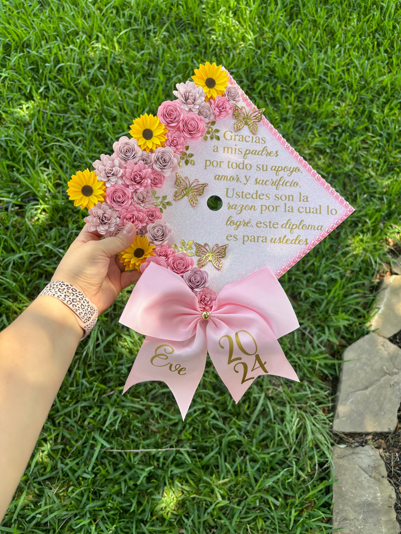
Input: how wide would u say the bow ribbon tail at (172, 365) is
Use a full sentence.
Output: Edge to edge, the bow ribbon tail at (172, 365) spans 8.7 centimeters.
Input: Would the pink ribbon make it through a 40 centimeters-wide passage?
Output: Yes.
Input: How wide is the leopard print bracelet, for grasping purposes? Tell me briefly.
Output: The leopard print bracelet measures 2.4 centimeters across.
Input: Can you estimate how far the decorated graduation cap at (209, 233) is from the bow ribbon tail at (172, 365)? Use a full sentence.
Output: The direct distance between the bow ribbon tail at (172, 365) and the decorated graduation cap at (209, 233) works out to 16.3 centimeters.
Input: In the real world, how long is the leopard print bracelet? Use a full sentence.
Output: Physically, the leopard print bracelet is about 7.3 centimeters in length.
